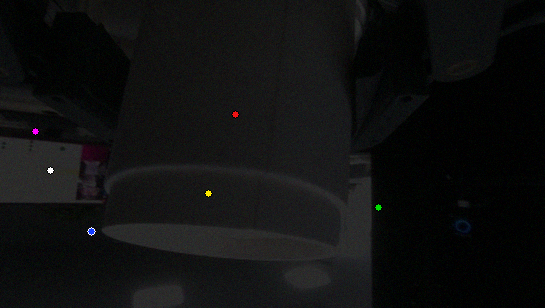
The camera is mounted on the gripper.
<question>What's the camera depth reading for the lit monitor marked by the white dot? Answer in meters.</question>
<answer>1.50 m.</answer>
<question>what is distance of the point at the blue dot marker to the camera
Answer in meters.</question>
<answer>5.74 m.</answer>
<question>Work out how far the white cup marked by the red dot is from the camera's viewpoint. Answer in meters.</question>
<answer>0.05 m.</answer>
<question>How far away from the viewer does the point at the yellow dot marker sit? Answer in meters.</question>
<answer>0.05 m.</answer>
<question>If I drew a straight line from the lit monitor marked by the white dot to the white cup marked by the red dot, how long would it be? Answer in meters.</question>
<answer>1.89 m.</answer>
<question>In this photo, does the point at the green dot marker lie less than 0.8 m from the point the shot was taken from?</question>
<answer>No.</answer>
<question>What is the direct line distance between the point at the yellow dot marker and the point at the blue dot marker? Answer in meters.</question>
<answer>6.99 m.</answer>
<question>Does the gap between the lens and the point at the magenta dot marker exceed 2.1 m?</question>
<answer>No.</answer>
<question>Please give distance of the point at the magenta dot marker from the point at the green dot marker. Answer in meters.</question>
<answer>1.93 m.</answer>
